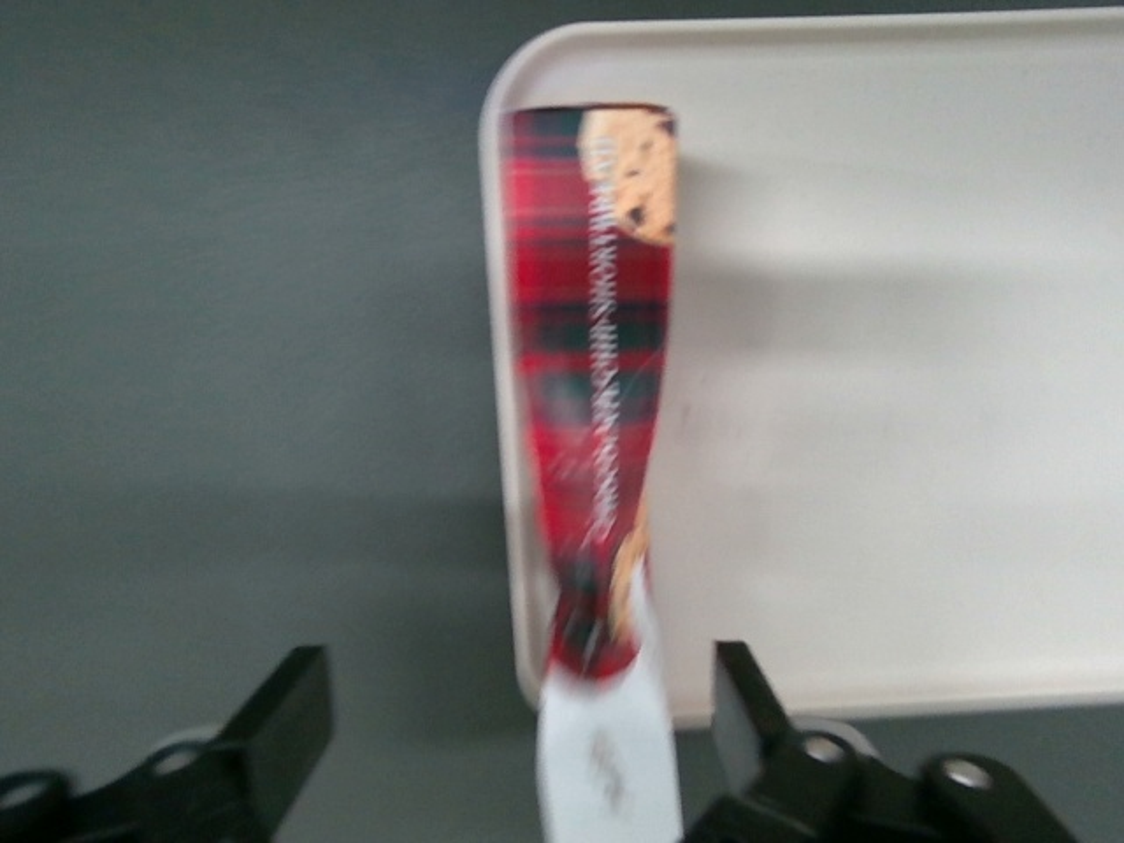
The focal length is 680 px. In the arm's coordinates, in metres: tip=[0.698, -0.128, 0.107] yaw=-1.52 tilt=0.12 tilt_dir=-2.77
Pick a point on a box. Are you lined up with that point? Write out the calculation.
Box: pixel (589, 380)
Spot straight below the gripper: (523, 493)
Offset right in the image ≈ 0.019 m
Offset up in the image ≈ 0.061 m
Image right, in the arm's axes = (cos(yaw), sin(yaw)) = (cos(-1.52), sin(-1.52)) = (0.051, -0.999)
Image up, in the arm's axes = (-sin(yaw), cos(yaw)) = (0.999, 0.051)
Move = offset right × image right + offset up × image up = 0.019 × (0.051, -0.999) + 0.061 × (0.999, 0.051) = (0.062, -0.016) m
Target = tip + move = (0.698, -0.128) + (0.062, -0.016) = (0.760, -0.144) m
Length of the move = √(0.062² + (-0.016)²) = 0.064 m
Lined up (within 0.02 m)? 0.064 ≥ 0.02, so no
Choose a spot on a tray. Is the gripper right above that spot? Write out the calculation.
Tray: pixel (914, 350)
Spot straight below the gripper: (523, 493)
Offset right in the image ≈ 0.148 m
Offset up in the image ≈ 0.054 m
Image right, in the arm's axes = (cos(yaw), sin(yaw)) = (cos(-1.52), sin(-1.52)) = (0.051, -0.999)
Image up, in the arm's axes = (-sin(yaw), cos(yaw)) = (0.999, 0.051)
Move = offset right × image right + offset up × image up = 0.148 × (0.051, -0.999) + 0.054 × (0.999, 0.051) = (0.061, -0.145) m
Target = tip + move = (0.698, -0.128) + (0.061, -0.145) = (0.759, -0.273) m
Length of the move = √(0.061² + (-0.145)²) = 0.157 m
Lined up (within 0.02 m)? 0.157 ≥ 0.02, so no
